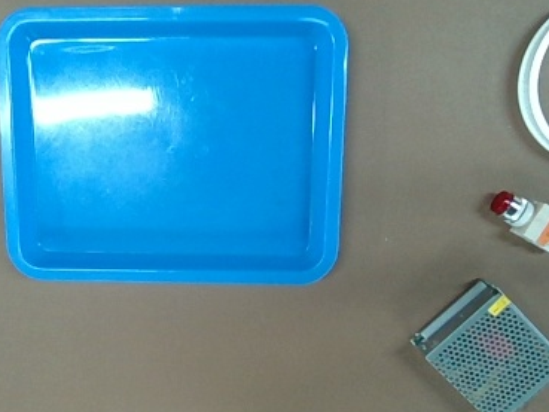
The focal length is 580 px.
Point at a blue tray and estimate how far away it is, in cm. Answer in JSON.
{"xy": [173, 134], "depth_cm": 58.2}
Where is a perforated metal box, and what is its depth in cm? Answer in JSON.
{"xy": [481, 342], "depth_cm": 57.5}
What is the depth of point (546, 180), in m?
0.577
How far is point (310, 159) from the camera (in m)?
0.580
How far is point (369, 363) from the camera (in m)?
0.622
